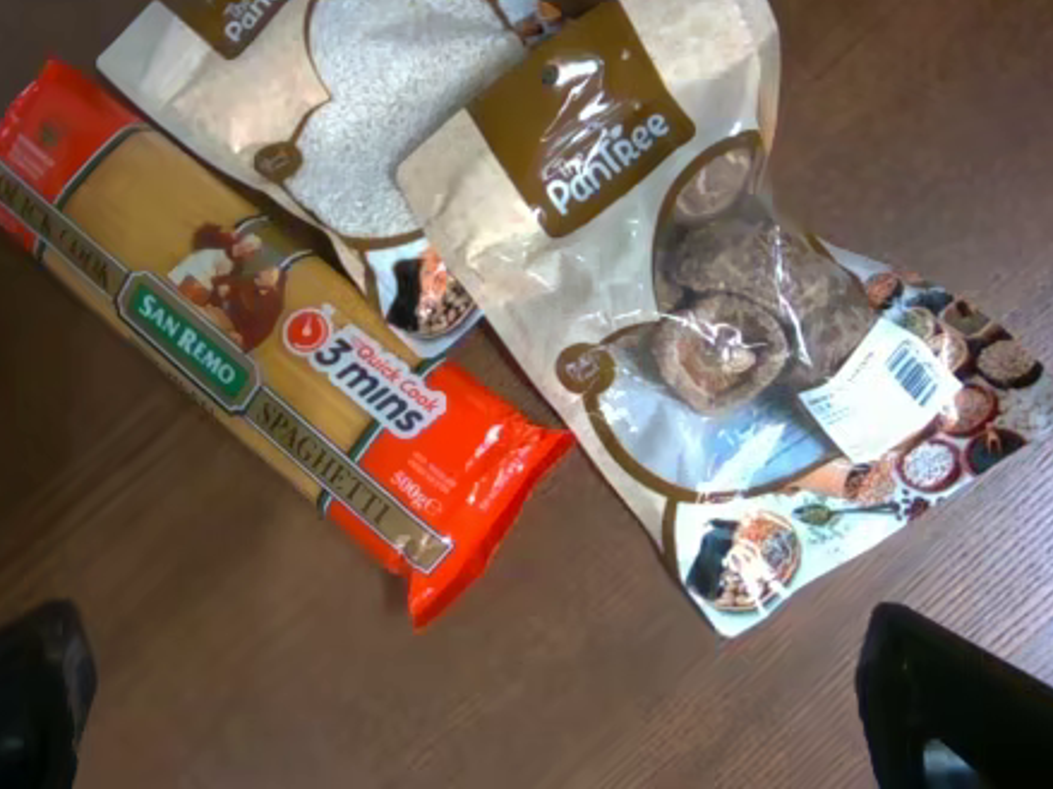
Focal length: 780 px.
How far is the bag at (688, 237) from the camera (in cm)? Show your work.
Real span ≈ 22.5 cm
Endpoints: (550, 42), (895, 529)
Span in pixels = √((895 - 550)² + (529 - 42)²) = 597 px
Distance from the camera = focal length × real span / span in pixels = 780 × 22.5 / 597 = 29.4 cm
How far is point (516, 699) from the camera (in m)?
0.322
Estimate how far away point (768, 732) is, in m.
0.303
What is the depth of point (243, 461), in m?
0.356
